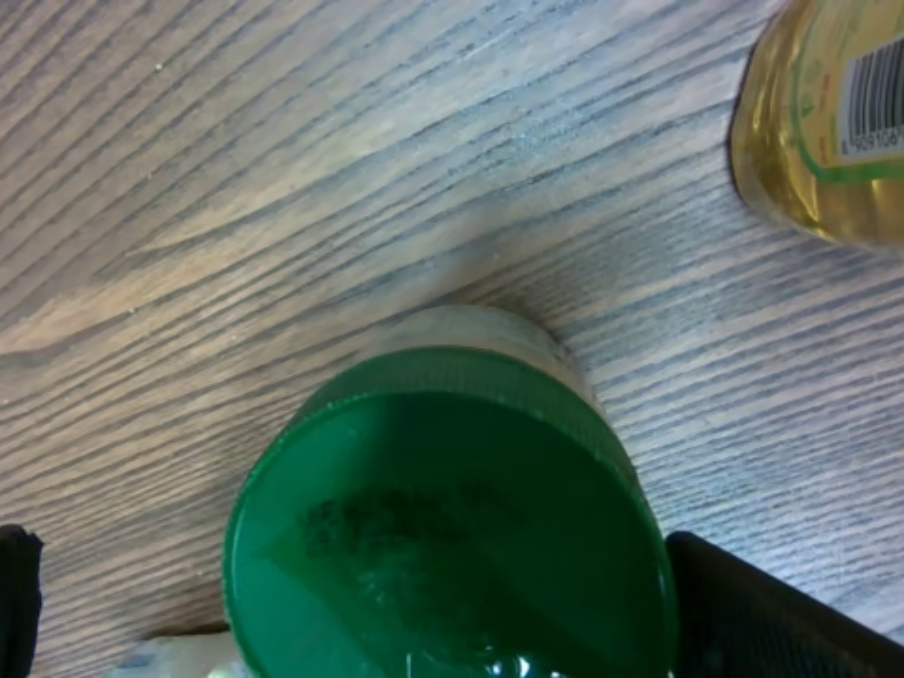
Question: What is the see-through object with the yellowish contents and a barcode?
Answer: It is a bottle or similar clear container holding a golden liquid.

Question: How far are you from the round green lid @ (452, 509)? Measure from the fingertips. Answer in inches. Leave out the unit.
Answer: 0.8

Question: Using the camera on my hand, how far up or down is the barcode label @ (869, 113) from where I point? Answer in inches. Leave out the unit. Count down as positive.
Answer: -2.5

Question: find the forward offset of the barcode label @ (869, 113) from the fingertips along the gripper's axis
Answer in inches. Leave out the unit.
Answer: 1.1

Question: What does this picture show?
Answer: It is a close view from above of a container with a green lid on a wood-grain surface, with a bottle of golden liquid at the upper right and dark gripper parts at the edges.

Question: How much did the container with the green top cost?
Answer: The photo doesn't show a price, so I can't tell.

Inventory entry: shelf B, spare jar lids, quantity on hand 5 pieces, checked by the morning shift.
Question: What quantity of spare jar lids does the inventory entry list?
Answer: 5 pieces

